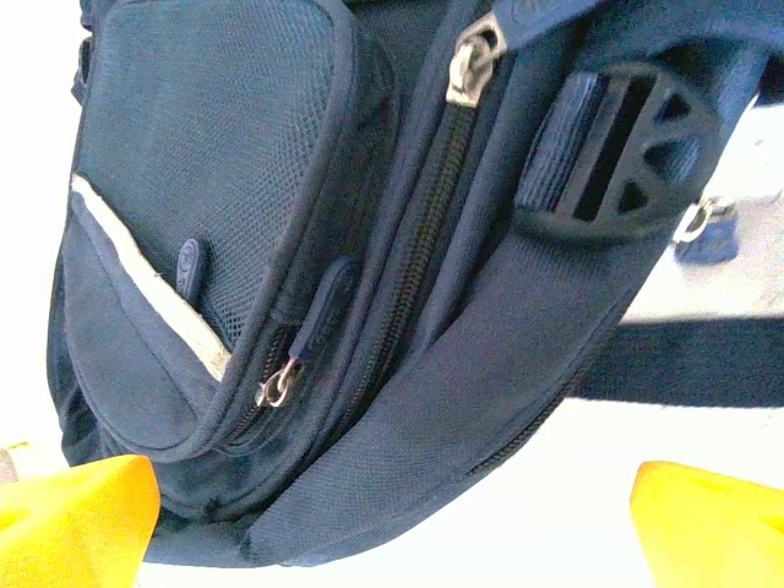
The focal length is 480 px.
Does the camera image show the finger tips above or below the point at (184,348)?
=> Below.
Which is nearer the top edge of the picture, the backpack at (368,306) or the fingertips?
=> The backpack at (368,306).
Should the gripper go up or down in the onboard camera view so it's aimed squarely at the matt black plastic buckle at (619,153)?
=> Up.
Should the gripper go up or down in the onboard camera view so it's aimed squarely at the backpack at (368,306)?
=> Up.
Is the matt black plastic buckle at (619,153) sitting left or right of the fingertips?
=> Right.
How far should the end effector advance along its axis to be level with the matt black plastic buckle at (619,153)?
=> Approx. 1.8 cm.
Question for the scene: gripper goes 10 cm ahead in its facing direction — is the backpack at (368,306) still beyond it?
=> No.
